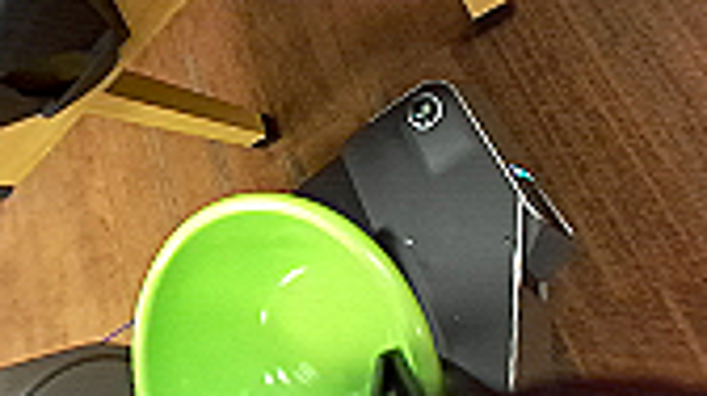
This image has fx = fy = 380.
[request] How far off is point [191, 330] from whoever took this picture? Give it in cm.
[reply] 15.6 cm
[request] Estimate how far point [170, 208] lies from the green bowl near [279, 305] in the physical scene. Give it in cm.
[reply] 142.7 cm
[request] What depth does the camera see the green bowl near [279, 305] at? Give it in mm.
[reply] 171 mm
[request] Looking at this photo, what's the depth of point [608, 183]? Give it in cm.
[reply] 69.5 cm
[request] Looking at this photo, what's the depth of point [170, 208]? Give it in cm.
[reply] 143.8 cm
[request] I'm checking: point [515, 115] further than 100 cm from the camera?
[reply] no
